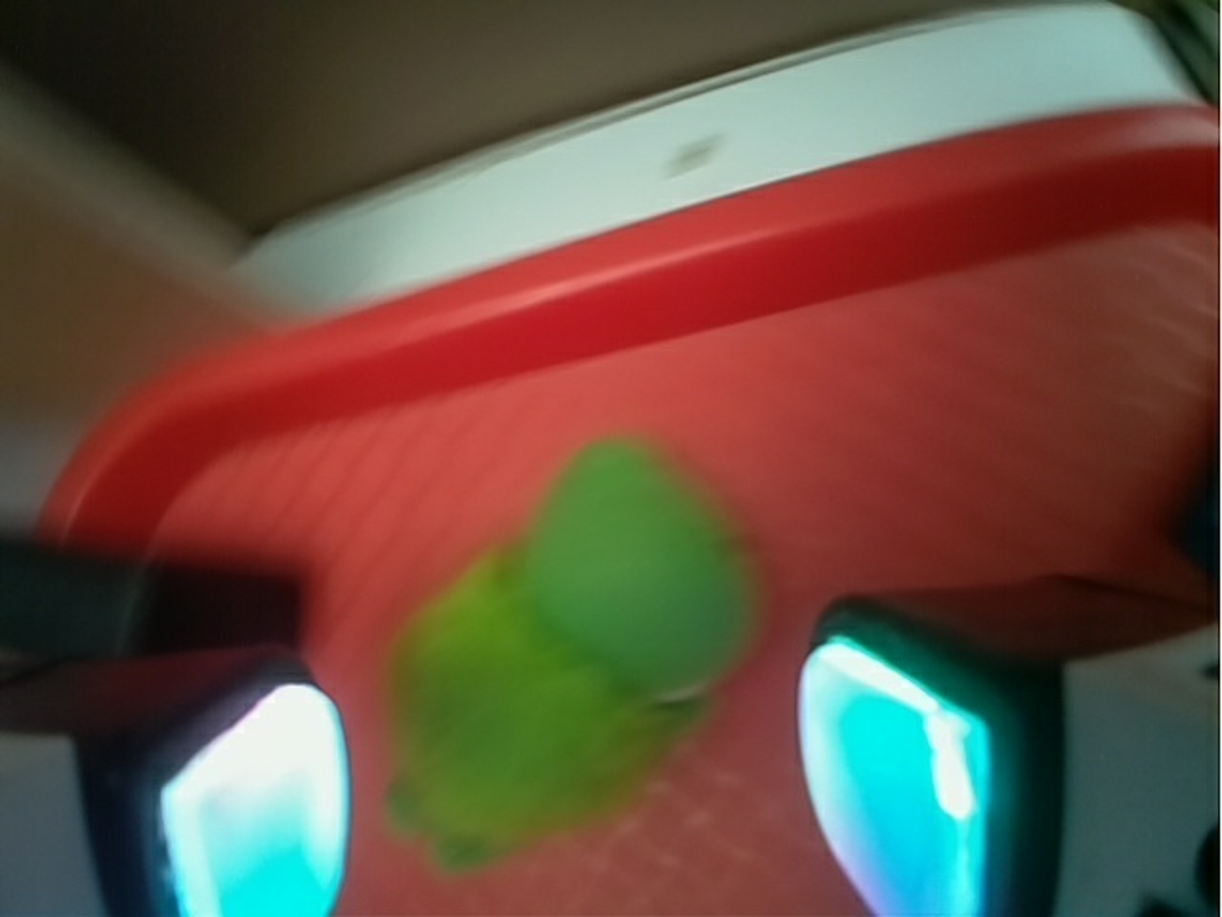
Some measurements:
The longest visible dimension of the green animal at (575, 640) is 0.08 meters.
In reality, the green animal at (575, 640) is 0.05 meters wide.
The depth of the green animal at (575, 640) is 0.11 meters.
